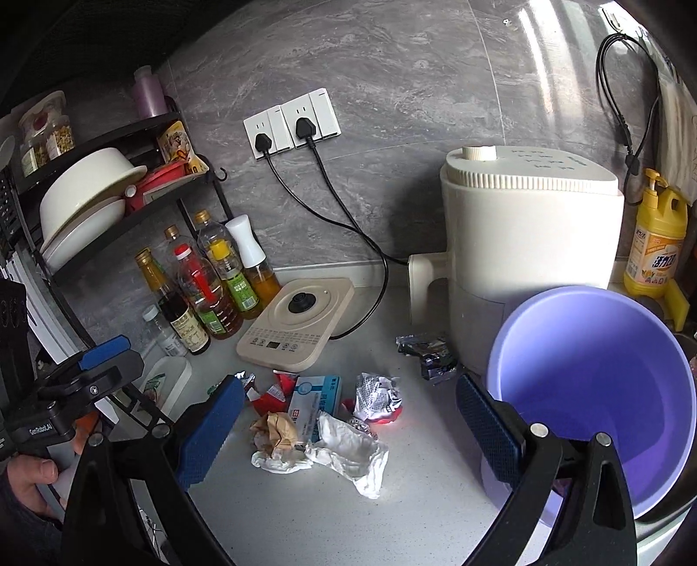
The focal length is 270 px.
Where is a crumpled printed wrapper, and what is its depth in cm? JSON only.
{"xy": [377, 396], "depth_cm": 28.3}
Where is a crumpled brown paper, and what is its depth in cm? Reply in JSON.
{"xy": [277, 431], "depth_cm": 27.1}
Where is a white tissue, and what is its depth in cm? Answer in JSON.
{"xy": [353, 449], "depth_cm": 24.5}
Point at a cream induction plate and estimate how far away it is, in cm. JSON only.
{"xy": [299, 327], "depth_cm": 45.7}
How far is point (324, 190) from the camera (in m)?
0.458
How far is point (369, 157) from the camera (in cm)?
39.6
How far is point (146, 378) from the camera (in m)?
0.456
